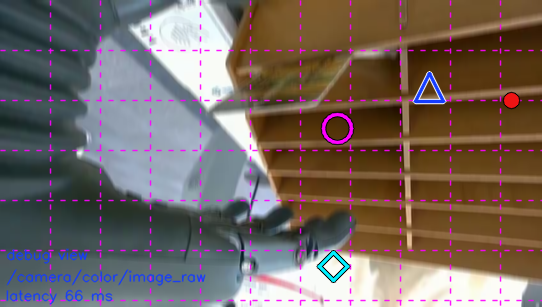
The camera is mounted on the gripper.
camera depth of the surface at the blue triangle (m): 0.14
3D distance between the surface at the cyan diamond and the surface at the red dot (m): 0.54
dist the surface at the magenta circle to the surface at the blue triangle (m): 0.06
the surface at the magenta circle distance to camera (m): 0.18
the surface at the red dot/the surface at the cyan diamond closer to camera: surface at the red dot
